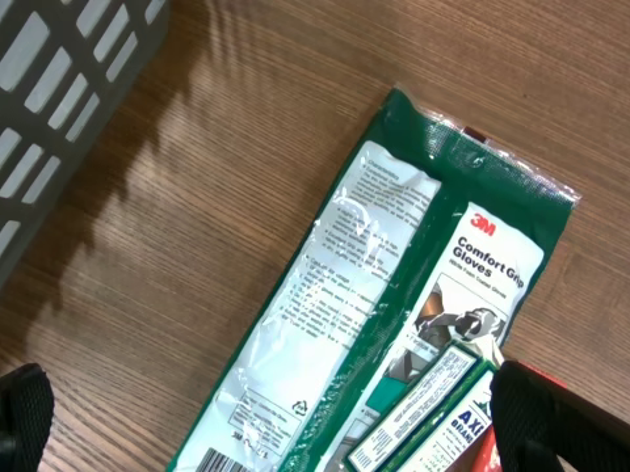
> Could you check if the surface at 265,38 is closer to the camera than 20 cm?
no
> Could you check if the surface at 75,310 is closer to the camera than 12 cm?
no
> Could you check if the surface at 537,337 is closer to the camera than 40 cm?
yes
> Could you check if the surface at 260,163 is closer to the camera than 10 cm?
no
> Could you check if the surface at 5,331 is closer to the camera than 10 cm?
no
